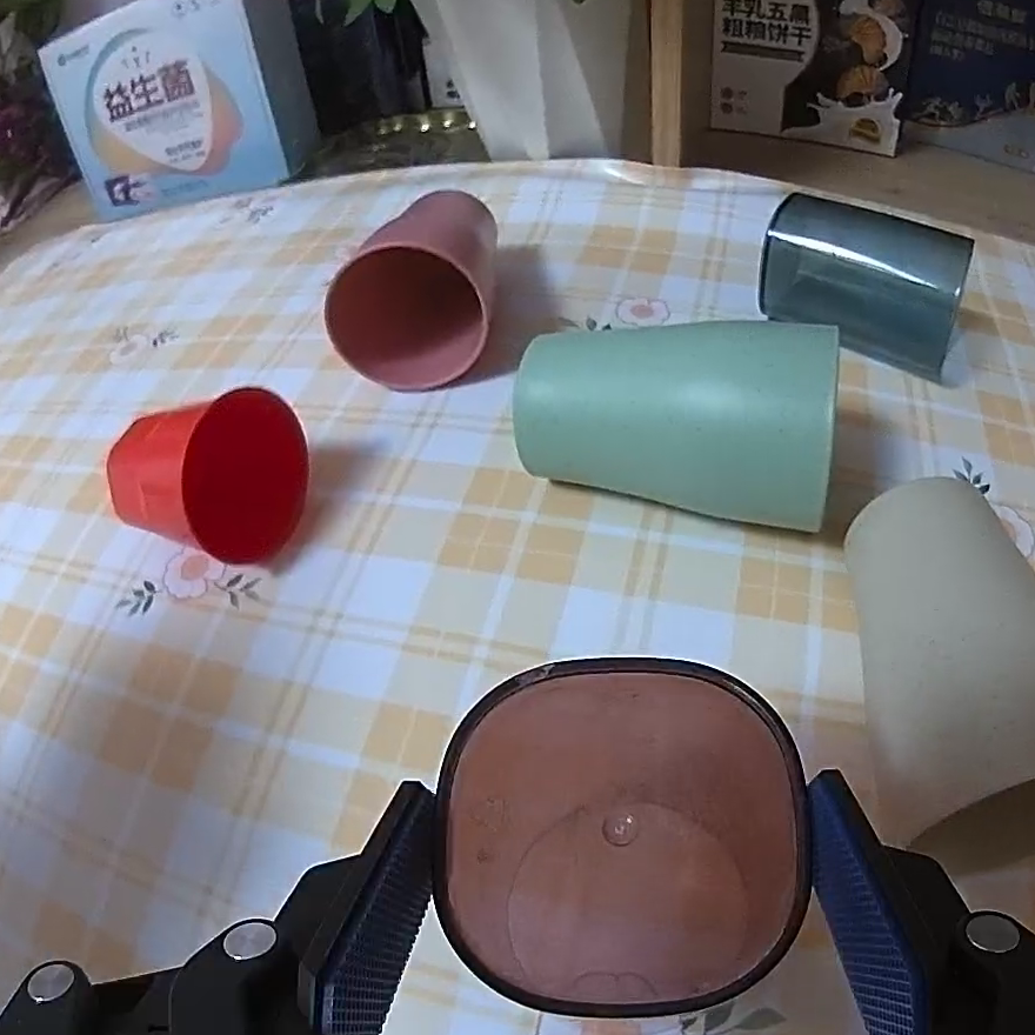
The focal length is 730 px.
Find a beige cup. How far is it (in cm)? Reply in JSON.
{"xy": [1003, 749], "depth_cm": 13.8}
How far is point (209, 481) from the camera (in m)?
0.226
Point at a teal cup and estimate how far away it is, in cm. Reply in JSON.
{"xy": [716, 420], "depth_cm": 21.6}
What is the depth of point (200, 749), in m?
0.215
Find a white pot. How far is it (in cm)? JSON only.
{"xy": [540, 64], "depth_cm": 36.2}
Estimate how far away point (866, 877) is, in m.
0.085
